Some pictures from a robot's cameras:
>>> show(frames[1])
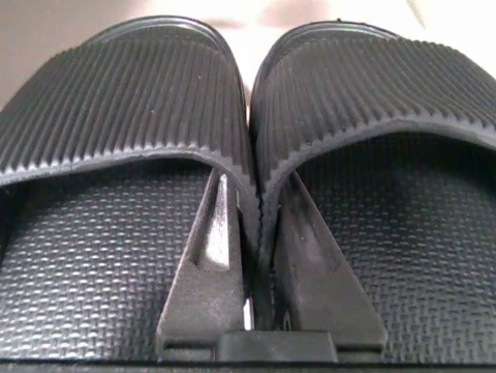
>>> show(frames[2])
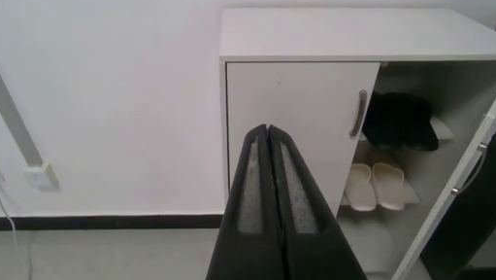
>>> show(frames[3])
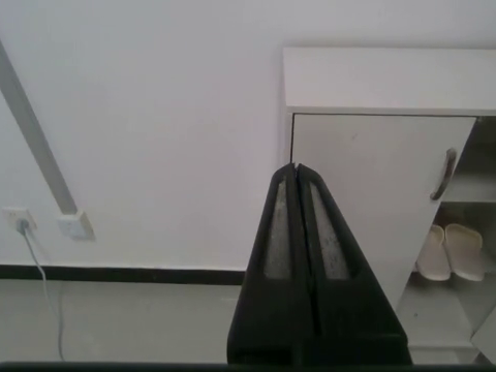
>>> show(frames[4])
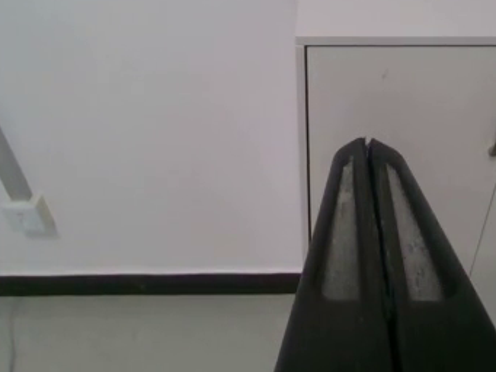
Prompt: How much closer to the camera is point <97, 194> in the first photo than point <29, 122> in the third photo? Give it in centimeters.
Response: 55.0cm

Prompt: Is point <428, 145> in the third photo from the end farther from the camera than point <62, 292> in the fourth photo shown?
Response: No

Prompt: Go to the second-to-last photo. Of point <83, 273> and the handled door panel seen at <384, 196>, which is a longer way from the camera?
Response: Point <83, 273>

